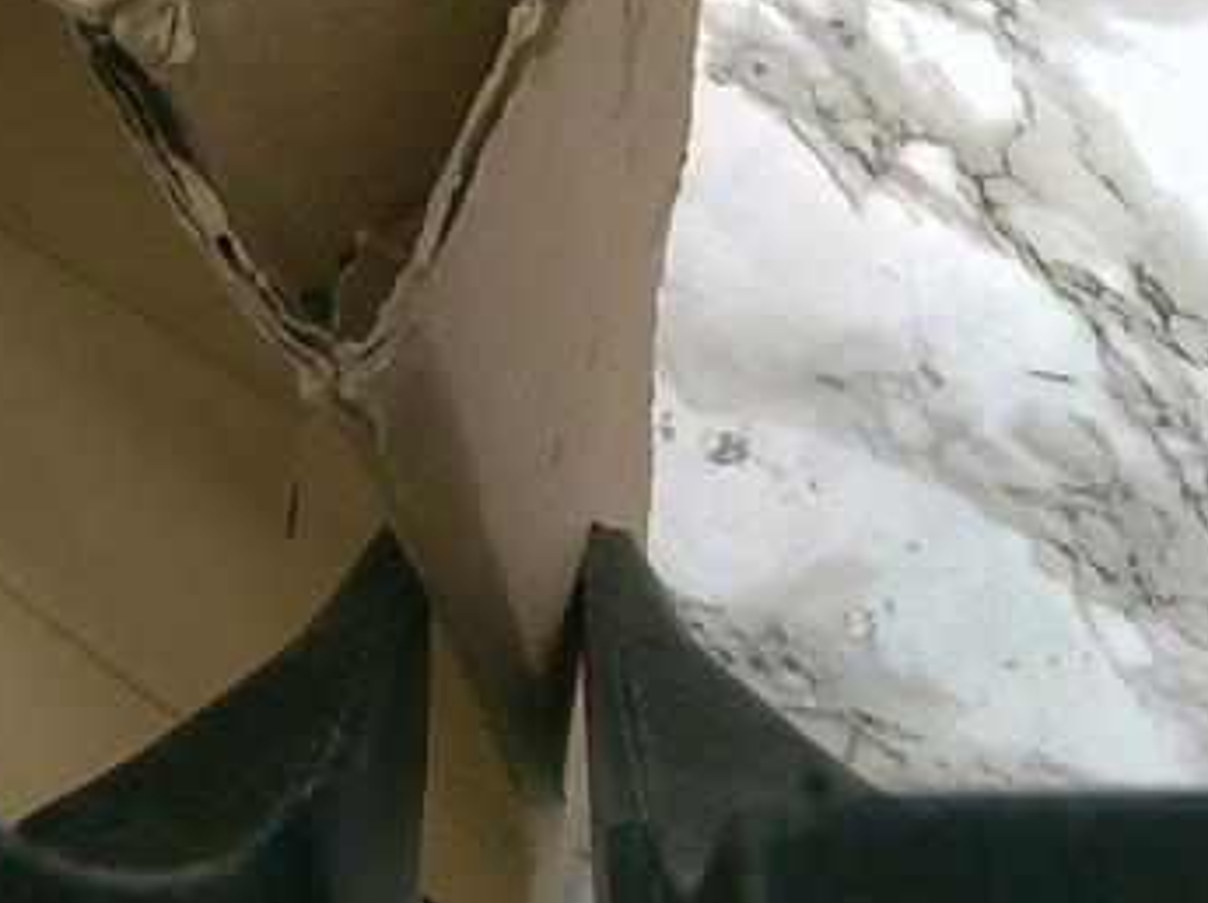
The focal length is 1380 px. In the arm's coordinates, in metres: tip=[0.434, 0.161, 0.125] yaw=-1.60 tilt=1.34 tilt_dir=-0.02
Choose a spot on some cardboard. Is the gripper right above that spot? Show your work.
Cardboard: pixel (99, 1)
Spot straight below the gripper: (521, 560)
Gap right in the picture ~ -0.015 m
Gap up in the picture ~ 0.000 m
Picture right, in the arm's axes = (cos(yaw), sin(yaw)) = (cos(-1.60), sin(-1.60)) = (-0.029, -1.000)
Picture up, in the arm's axes = (-sin(yaw), cos(yaw)) = (1.000, -0.029)
Move = gap right * picture right + gap up * picture up = -0.015 * (-0.029, -1.000) + 0.000 * (1.000, -0.029) = (0.000, 0.015) m
New position = tip + move = (0.434, 0.161) + (0.000, 0.015) = (0.434, 0.176) m
Distance to move = sqrt(0.000**2 + 0.015**2) = 0.015 m
Lined up (within 0.02 m)? 0.015 < 0.02, so yes
